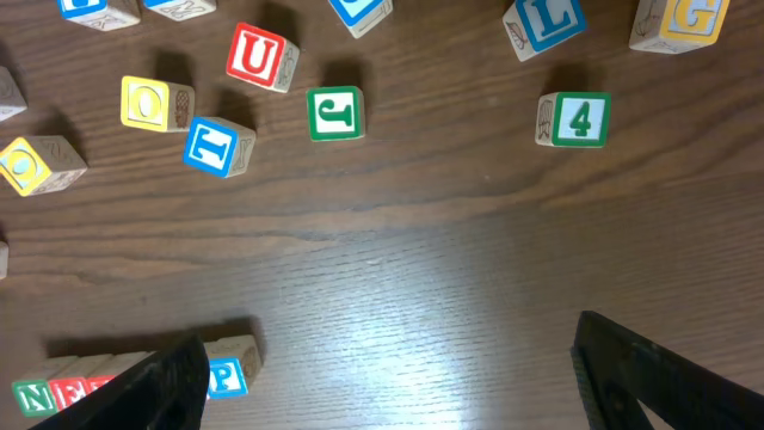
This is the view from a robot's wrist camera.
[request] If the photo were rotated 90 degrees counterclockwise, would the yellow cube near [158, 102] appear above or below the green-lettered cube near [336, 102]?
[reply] below
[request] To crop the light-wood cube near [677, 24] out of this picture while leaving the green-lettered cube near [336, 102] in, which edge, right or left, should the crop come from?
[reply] right
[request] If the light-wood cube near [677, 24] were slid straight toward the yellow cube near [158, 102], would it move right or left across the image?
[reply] left
